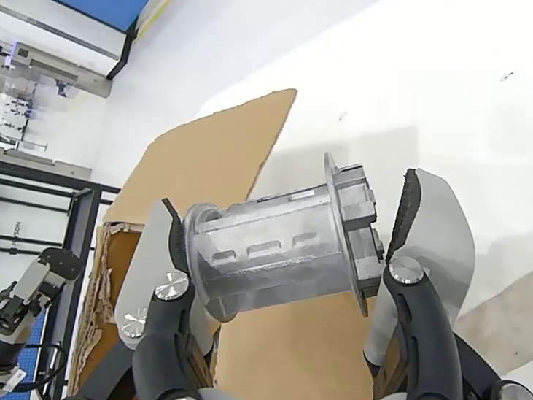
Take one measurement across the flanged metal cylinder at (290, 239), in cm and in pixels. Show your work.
True size: about 5.9 cm
Edge pixels: (186, 257), (372, 226)
Size in the image = sqrt((372 - 186)^2 + (257 - 226)^2) = 189 px
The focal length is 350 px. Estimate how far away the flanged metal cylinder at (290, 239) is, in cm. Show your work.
Distance = focal length * true size / size in the image = 350 * 5.9 / 189 = 10.9 cm
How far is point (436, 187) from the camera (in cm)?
11.1
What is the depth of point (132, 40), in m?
4.301
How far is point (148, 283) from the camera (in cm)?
9.9
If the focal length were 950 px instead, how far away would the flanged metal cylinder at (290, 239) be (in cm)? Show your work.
Distance = focal length * true size / size in the image = 950 * 5.9 / 189 = 29.7 cm
